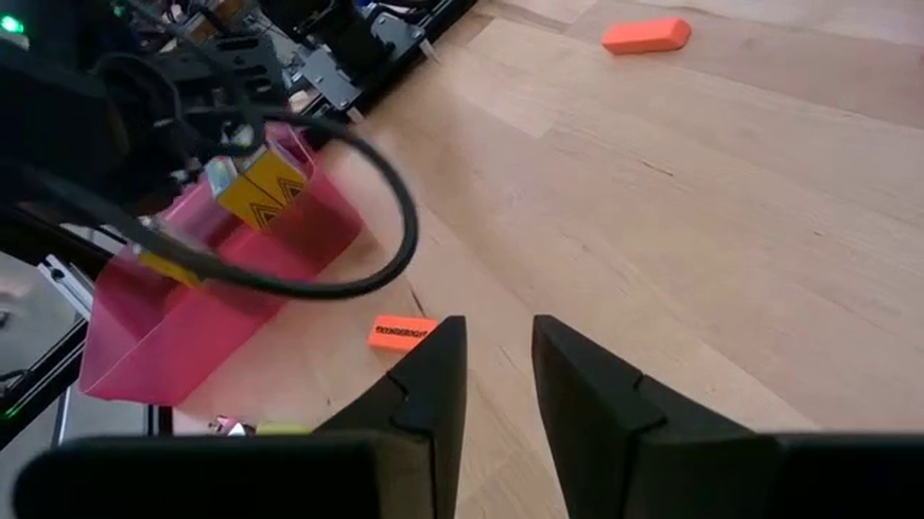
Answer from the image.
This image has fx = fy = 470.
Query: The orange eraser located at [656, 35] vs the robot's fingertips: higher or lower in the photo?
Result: higher
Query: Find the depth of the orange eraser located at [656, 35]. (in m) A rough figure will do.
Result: 0.33
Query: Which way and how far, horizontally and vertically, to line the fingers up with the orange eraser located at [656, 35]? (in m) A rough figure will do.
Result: right by 0.13, up by 0.09
